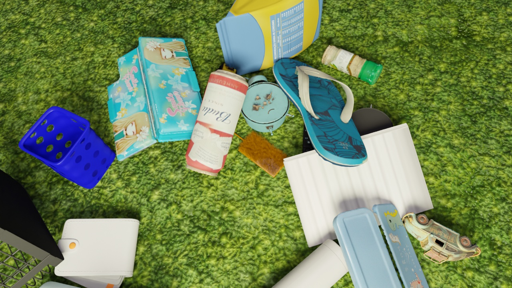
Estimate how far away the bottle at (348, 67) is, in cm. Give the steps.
Endpoints: (324, 52), (379, 76)
Actual span ≈ 11.5 cm
Span in pixels = √((379 - 324)² + (76 - 52)²) = 60 px
Focal length ≈ 370 px
Depth = focal length × actual span / span in pixels = 370 × 11.5 / 60 = 70.9 cm
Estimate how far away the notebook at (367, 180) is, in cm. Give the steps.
Endpoints: (295, 204), (420, 166)
Actual span ≈ 20.8 cm
Span in pixels = √((420 - 295)² + (204 - 166)²) = 131 px
Depth = focal length × actual span / span in pixels = 370 × 20.8 / 131 = 58.7 cm
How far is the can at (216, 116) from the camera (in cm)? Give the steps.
Endpoints: (232, 72), (200, 173)
Actual span ≈ 17.6 cm
Span in pixels = √((232 - 200)² + (173 - 72)²) = 106 px
Depth = focal length × actual span / span in pixels = 370 × 17.6 / 106 = 61.4 cm
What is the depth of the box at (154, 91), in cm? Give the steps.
Endpoints: (140, 37), (140, 151)
Actual span ≈ 21.4 cm
Span in pixels = 151 - 37 = 114 px
Depth = focal length × actual span / span in pixels = 370 × 21.4 / 114 = 69.5 cm
